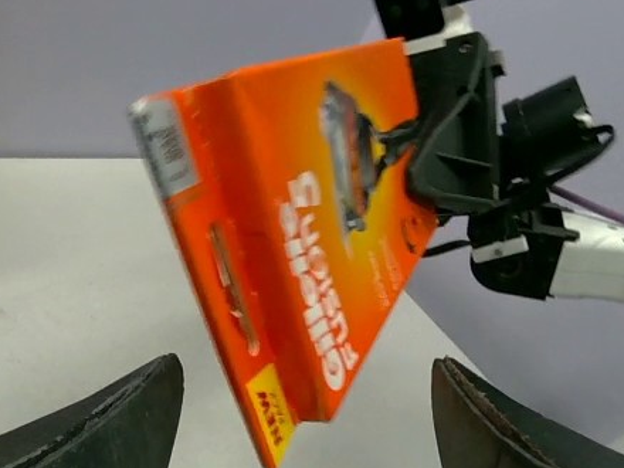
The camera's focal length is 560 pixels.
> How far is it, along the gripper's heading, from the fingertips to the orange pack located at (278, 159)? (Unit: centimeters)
4 cm.
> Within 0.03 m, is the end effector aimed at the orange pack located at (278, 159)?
No.
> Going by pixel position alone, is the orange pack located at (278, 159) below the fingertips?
No.
